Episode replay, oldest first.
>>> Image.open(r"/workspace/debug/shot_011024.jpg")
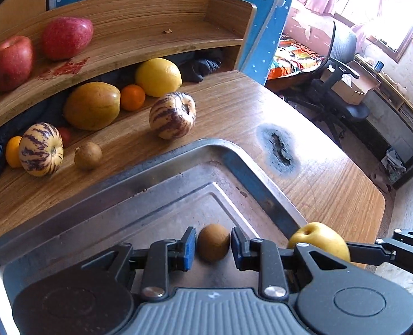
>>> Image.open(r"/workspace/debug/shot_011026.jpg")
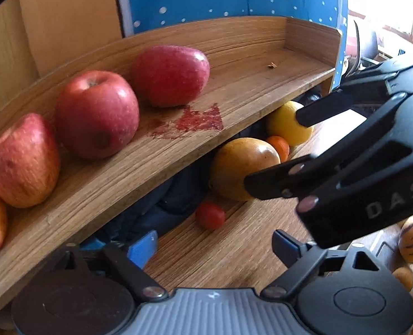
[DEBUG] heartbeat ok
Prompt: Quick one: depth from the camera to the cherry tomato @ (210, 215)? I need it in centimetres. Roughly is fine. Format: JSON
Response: {"answer_cm": 17}

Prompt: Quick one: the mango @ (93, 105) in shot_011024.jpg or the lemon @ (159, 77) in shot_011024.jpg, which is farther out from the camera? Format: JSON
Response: {"answer": "lemon"}

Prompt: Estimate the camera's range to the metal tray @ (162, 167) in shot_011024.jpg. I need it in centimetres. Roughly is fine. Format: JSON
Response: {"answer_cm": 19}

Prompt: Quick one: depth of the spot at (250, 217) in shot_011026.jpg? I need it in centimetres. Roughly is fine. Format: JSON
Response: {"answer_cm": 18}

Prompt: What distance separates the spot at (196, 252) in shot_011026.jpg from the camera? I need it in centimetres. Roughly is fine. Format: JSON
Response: {"answer_cm": 16}

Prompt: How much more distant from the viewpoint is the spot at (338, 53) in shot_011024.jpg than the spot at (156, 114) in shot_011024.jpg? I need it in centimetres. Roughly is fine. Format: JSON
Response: {"answer_cm": 89}

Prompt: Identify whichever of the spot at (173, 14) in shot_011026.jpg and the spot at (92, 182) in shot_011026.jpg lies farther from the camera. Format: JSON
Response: {"answer": "spot at (173, 14) in shot_011026.jpg"}

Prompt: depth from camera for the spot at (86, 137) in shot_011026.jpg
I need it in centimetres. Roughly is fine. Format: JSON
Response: {"answer_cm": 12}

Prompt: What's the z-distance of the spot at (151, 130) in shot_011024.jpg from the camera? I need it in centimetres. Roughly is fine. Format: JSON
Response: {"answer_cm": 23}

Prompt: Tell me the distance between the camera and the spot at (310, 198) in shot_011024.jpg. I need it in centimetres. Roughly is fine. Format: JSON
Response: {"answer_cm": 22}

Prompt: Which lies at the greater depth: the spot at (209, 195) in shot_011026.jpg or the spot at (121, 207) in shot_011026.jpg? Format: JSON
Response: {"answer": "spot at (209, 195) in shot_011026.jpg"}

